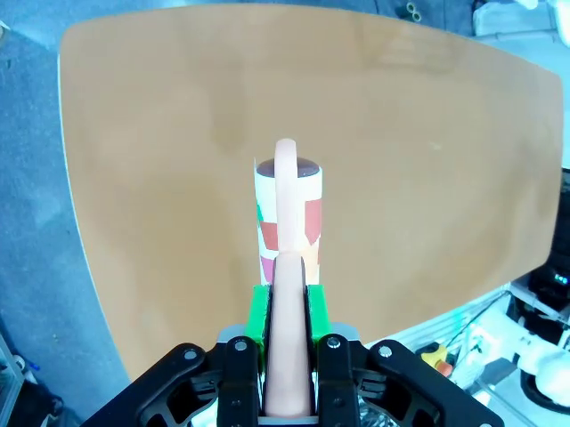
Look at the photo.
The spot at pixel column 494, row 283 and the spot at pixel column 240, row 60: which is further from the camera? spot at pixel column 494, row 283
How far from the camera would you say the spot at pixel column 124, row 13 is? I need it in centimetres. 32.1
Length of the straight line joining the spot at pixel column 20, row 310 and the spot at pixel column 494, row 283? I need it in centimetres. 171.1
